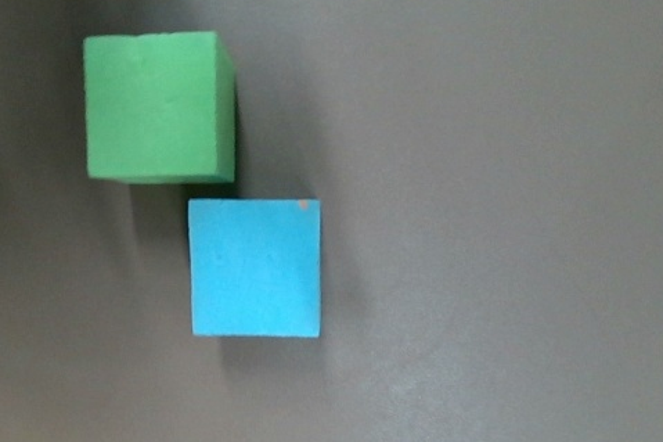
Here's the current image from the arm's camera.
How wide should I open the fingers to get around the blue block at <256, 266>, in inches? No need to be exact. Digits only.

2

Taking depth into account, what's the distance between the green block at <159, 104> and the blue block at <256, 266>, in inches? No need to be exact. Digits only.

3

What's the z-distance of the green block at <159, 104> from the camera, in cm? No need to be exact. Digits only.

24

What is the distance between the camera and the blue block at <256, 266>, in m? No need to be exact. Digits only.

0.24

